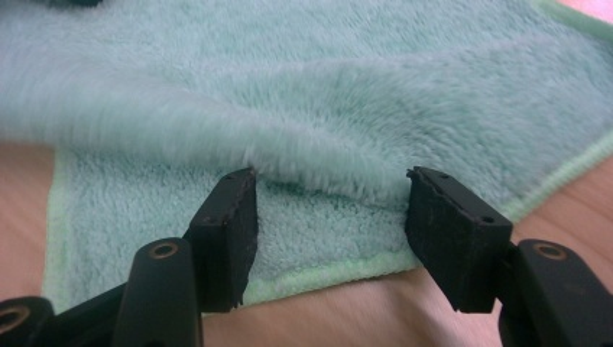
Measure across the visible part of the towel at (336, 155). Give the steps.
Actual size: about 19.8 cm
Edges: (57, 155), (606, 155)
Size in pixels = 606 - 57 = 549 px
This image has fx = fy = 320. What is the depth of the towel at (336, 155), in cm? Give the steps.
Depth = focal length * actual size / size in pixels = 320 * 19.8 / 549 = 11.5 cm
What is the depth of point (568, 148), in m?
0.107
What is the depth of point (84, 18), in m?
0.167
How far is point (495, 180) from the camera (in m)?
0.101
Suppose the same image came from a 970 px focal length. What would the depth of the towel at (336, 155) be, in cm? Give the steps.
Depth = focal length * actual size / size in pixels = 970 * 19.8 / 549 = 35.0 cm
